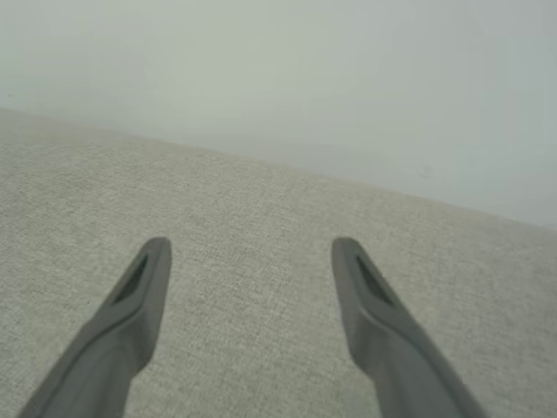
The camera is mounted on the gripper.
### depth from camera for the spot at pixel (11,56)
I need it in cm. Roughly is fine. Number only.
60

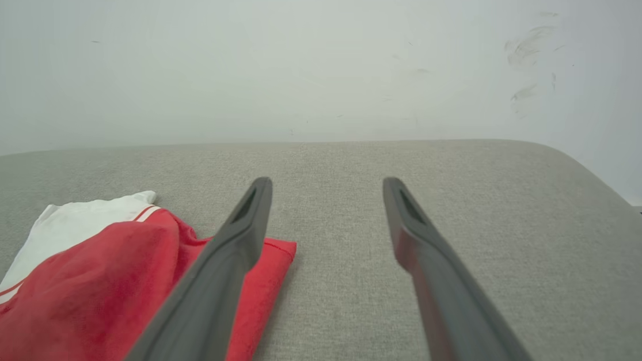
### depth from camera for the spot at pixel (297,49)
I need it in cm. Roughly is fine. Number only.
53

